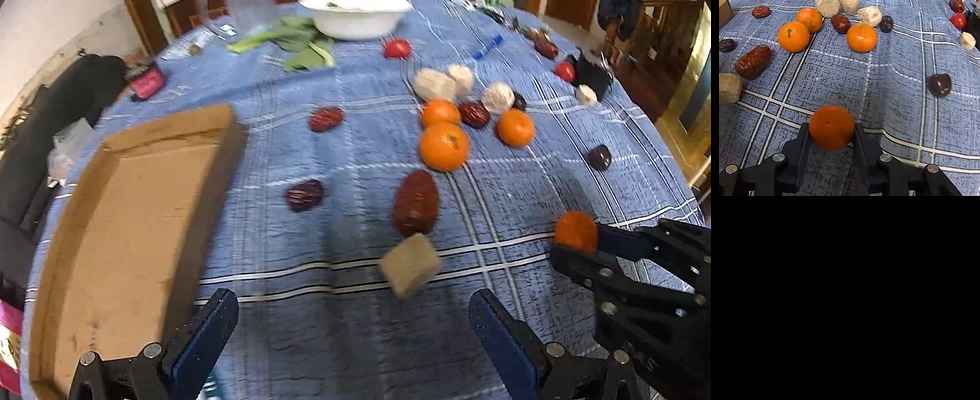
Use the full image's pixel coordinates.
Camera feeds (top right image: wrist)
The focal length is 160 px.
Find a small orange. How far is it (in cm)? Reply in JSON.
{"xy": [831, 126], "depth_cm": 10.1}
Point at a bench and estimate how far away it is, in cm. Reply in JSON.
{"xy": [949, 114], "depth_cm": 12.9}
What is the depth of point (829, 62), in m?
0.169
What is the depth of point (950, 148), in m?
0.111
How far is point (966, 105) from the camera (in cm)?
13.0
